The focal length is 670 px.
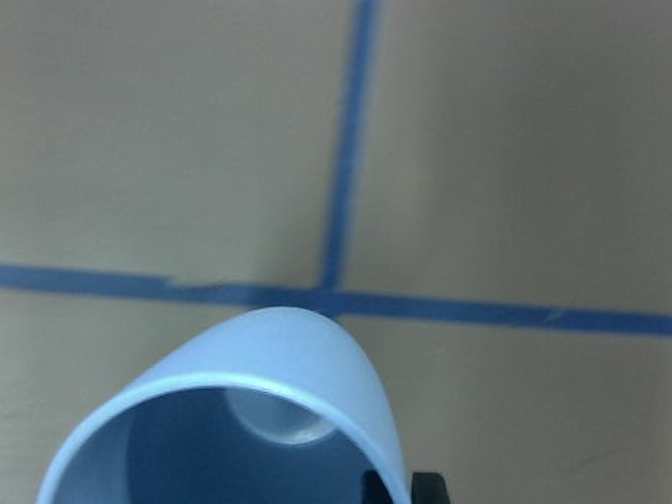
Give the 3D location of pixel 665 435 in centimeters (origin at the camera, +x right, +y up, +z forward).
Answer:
(15.6, -8.7, 30.8)

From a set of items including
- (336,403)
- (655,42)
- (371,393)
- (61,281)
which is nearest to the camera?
(336,403)

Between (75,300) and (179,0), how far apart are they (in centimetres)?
12.8

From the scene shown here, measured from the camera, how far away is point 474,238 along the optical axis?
0.959 ft

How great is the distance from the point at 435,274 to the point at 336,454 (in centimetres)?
10.2

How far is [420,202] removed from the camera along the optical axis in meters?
0.289

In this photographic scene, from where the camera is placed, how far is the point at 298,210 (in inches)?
11.13

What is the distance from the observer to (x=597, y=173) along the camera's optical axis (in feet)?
0.974

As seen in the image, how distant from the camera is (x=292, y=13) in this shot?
0.911ft

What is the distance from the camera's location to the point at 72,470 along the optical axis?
0.141 m

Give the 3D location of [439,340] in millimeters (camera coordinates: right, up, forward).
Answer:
(46, -39, 293)

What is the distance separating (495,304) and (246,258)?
112 mm

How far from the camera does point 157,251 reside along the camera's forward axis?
27.7 cm

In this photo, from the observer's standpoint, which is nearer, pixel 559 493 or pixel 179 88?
pixel 179 88

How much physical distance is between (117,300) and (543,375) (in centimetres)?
19.0

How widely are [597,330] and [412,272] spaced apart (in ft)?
0.300

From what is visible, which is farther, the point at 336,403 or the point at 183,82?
the point at 183,82

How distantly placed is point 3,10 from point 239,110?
0.320 ft

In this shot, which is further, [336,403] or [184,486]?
[184,486]

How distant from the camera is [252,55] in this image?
277mm

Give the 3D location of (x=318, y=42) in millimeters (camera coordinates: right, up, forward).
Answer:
(-7, 87, 280)

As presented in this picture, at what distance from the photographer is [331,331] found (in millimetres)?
223

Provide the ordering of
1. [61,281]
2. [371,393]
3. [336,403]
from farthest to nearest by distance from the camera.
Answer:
1. [61,281]
2. [371,393]
3. [336,403]
